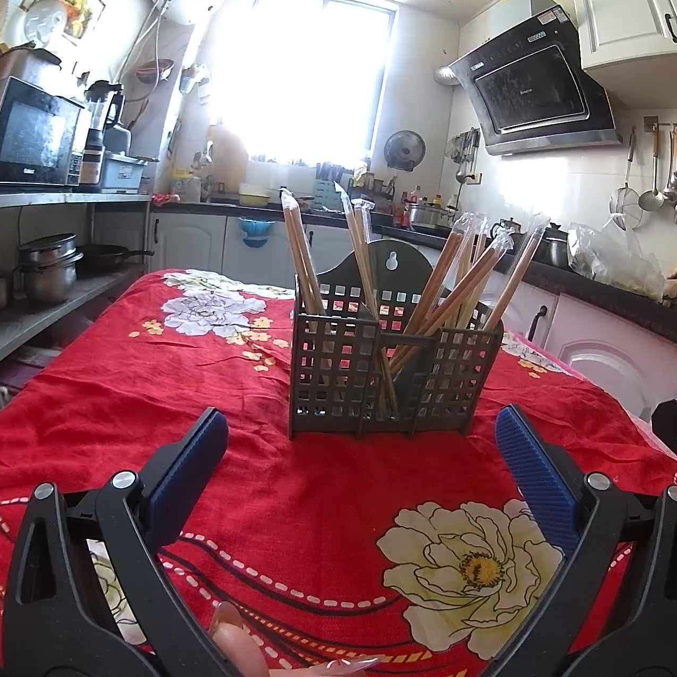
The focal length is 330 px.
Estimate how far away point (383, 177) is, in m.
2.13
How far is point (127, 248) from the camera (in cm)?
128.3
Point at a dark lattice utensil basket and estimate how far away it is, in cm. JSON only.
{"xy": [335, 379], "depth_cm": 25.4}
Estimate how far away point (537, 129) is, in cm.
115.9
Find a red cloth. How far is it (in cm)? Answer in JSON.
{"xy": [287, 531], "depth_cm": 16.6}
